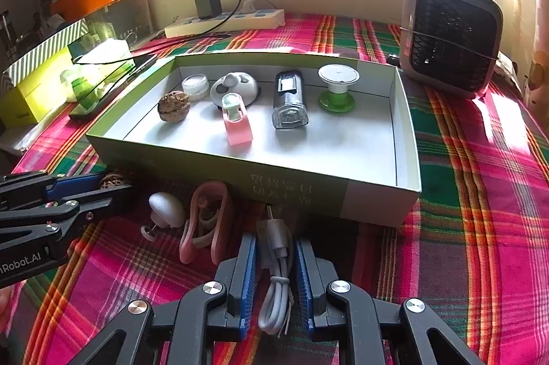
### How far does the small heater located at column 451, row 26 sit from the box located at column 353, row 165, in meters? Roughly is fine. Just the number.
0.19

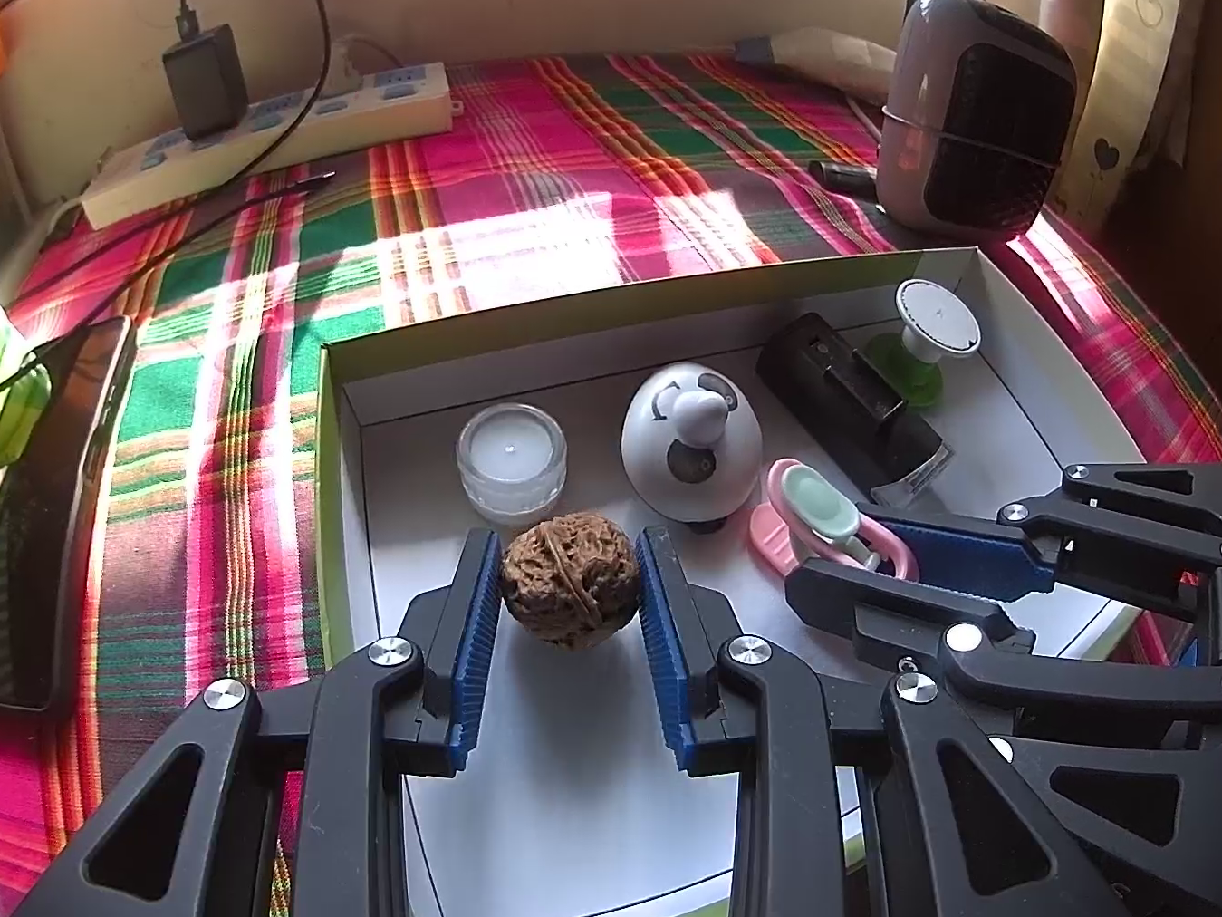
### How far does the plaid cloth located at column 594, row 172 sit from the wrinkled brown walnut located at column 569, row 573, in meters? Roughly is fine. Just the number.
0.22

